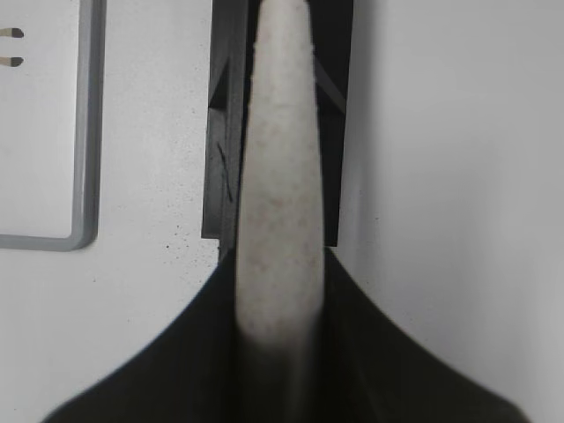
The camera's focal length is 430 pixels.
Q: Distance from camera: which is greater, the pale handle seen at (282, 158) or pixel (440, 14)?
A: pixel (440, 14)
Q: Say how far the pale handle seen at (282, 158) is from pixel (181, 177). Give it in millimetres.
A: 177
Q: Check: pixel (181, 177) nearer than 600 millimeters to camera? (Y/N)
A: Y
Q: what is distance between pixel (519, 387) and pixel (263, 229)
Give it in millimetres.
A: 247
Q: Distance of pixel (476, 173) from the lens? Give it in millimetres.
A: 247
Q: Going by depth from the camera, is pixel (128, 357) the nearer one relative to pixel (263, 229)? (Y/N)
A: N
